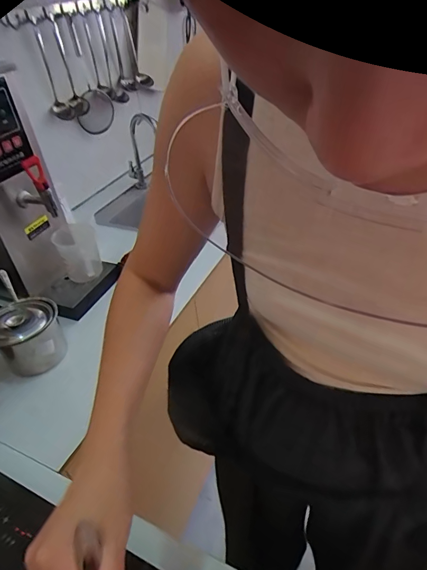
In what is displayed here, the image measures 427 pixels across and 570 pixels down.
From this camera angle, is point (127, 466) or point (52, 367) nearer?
point (127, 466)

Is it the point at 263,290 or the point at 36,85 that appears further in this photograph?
the point at 36,85

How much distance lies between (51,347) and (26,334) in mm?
56

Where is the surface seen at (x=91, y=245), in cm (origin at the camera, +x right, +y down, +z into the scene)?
(-30.2, -9.8, 94.6)

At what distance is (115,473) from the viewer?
30.6 centimetres

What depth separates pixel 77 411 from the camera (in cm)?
76.1

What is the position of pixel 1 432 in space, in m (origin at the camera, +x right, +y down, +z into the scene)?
(-0.362, 0.252, 0.652)

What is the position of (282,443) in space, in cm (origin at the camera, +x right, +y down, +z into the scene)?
(7.4, 17.0, 41.0)

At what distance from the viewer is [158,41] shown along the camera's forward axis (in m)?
1.528

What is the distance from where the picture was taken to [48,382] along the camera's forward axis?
2.461ft

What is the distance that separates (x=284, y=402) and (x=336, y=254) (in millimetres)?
197

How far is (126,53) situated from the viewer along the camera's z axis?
140.4cm

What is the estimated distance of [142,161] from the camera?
1.412 m

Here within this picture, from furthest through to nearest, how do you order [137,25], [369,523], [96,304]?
[137,25], [96,304], [369,523]

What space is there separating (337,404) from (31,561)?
273mm

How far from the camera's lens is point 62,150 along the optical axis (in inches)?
46.31

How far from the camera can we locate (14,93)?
770mm

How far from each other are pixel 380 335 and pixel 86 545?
0.256 meters

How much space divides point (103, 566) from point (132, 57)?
5.180ft

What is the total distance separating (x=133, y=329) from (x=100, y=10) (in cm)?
132.1

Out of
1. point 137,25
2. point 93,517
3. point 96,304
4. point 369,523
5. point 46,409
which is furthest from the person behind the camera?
point 137,25

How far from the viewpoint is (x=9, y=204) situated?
825 mm

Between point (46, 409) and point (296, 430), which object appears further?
point (46, 409)
